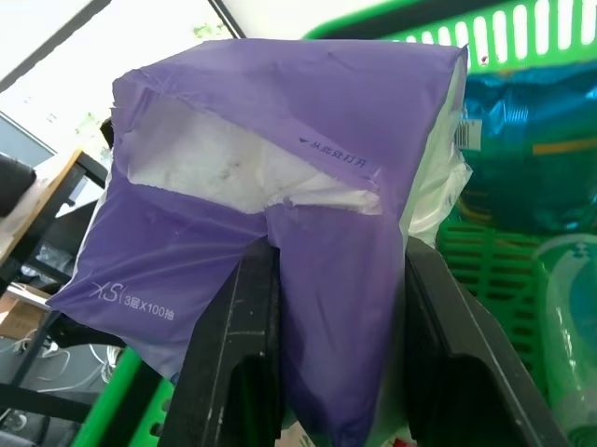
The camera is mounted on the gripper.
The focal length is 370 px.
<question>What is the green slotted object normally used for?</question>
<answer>Holding or carrying items.</answer>
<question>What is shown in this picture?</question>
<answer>A black two-fingered gripper is holding an opened soft packet over a green plastic basket with other items in it, with part of a room visible to the left.</answer>
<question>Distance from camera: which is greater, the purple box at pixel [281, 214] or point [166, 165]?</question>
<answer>point [166, 165]</answer>
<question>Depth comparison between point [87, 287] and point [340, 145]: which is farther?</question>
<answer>point [87, 287]</answer>
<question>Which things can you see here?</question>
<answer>A purple packet, black gripper fingers, a green basket, a clear blue item, a clear container, a table and some cables.</answer>
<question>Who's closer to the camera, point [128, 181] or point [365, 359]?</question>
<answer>point [365, 359]</answer>
